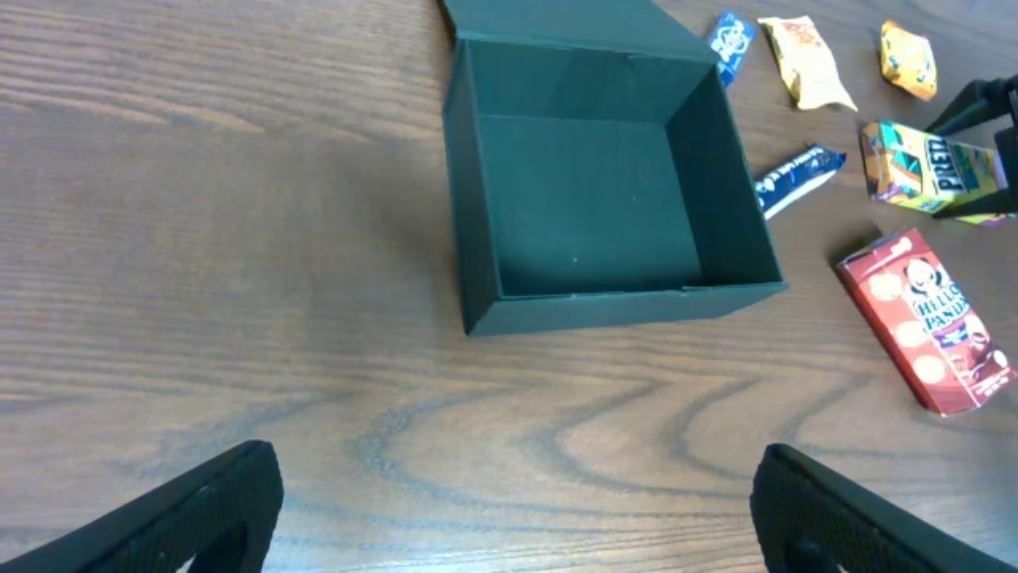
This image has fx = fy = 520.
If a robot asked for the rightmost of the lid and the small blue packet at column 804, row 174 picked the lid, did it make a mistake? Yes.
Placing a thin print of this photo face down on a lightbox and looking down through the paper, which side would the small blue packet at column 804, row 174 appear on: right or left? Left.
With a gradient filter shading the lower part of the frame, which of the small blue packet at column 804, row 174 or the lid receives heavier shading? The small blue packet.
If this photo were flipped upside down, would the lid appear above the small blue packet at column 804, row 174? No.
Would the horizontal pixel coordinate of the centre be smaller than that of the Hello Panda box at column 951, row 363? Yes.
